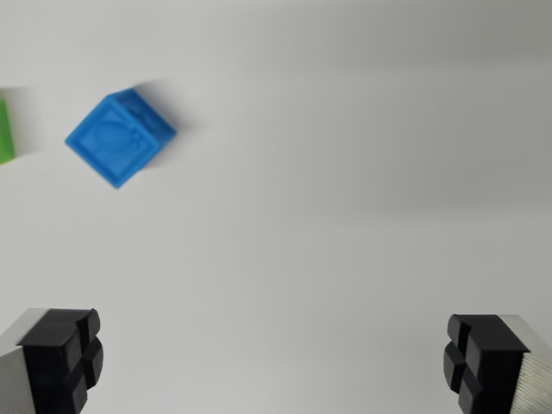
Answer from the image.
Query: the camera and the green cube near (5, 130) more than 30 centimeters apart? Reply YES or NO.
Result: YES
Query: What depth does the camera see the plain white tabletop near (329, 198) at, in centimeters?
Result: 40.7 centimeters
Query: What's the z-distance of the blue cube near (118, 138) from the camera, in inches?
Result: 13.4 inches
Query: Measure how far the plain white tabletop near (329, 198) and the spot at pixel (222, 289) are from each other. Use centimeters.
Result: 14.3 centimeters
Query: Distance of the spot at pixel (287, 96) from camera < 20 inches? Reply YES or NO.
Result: YES
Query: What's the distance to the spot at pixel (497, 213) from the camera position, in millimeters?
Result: 410 millimeters
